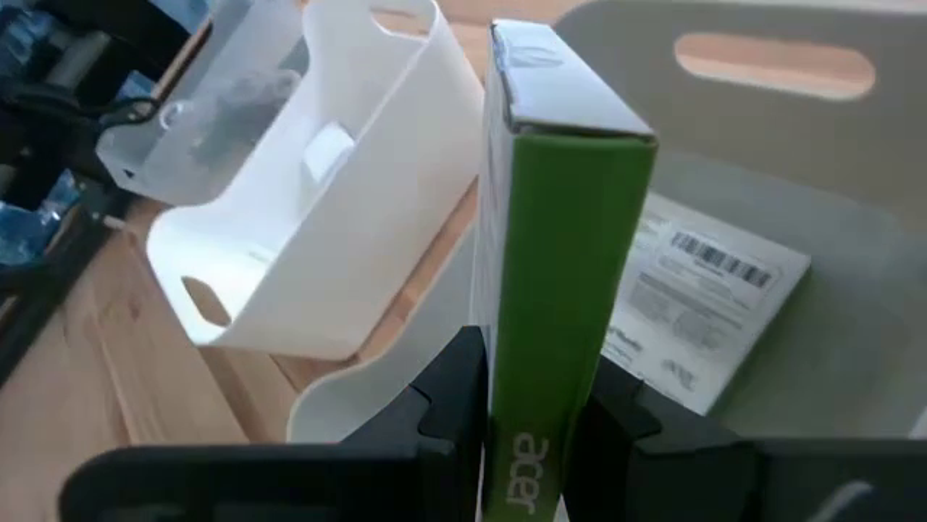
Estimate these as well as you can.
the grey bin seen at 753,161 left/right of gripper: right
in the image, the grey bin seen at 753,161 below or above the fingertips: above
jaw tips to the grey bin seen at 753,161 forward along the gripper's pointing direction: 84 millimeters
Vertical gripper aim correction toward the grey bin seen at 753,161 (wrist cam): up
